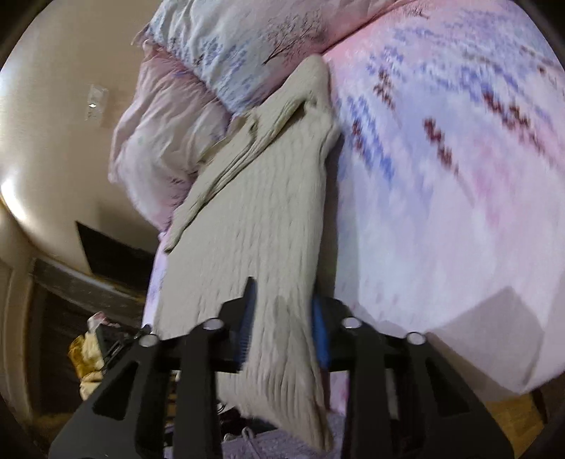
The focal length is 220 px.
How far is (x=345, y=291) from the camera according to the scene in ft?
0.354

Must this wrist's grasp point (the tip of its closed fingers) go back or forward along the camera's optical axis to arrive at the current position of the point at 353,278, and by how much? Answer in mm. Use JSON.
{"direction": "back", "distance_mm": 21}

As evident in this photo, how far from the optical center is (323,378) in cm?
9.5

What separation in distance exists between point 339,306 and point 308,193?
0.251 feet

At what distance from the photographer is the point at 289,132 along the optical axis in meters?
0.215

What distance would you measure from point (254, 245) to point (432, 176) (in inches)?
5.61

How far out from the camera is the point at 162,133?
0.424m

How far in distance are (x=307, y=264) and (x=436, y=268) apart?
0.068m

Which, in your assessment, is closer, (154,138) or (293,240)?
(293,240)

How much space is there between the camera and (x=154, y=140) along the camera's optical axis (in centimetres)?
43.4

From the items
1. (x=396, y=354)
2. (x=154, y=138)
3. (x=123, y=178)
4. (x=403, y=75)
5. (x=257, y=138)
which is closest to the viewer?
(x=396, y=354)

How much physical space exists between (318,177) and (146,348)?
0.133 metres

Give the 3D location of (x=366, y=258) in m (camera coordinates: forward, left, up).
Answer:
(0.106, -0.044, -0.015)

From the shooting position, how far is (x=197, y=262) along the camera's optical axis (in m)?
0.279

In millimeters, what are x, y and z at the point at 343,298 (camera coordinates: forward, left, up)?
(107, -33, -36)

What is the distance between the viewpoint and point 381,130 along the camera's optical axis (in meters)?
0.128

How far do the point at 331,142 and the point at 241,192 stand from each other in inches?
5.27

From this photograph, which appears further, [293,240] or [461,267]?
[293,240]

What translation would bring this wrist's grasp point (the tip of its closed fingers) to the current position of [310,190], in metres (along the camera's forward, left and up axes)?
(0.009, -0.017, 0.062)

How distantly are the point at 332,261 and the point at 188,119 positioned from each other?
1.546 feet

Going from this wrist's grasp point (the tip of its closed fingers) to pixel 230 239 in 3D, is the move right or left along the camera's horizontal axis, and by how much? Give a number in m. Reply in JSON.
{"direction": "left", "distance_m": 0.055}

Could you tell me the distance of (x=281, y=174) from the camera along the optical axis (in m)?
0.192

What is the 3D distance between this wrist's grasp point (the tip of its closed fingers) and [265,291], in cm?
1.9

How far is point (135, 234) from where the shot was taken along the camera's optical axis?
3.500ft

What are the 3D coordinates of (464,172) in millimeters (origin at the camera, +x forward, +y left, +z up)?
(75, -89, 29)

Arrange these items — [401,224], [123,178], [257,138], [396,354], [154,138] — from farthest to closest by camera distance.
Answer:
[123,178] → [154,138] → [257,138] → [401,224] → [396,354]
